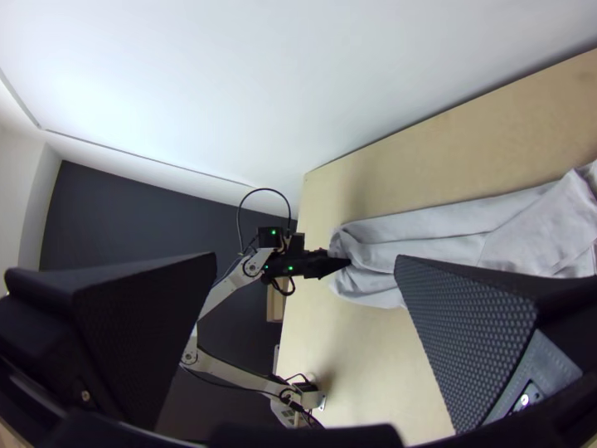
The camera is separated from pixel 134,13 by 33 centimetres.
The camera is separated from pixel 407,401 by 43 centimetres.
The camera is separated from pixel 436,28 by 31 centimetres.
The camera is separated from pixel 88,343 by 4 centimetres.
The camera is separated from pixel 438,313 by 8 centimetres.
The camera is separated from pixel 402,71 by 43 centimetres.
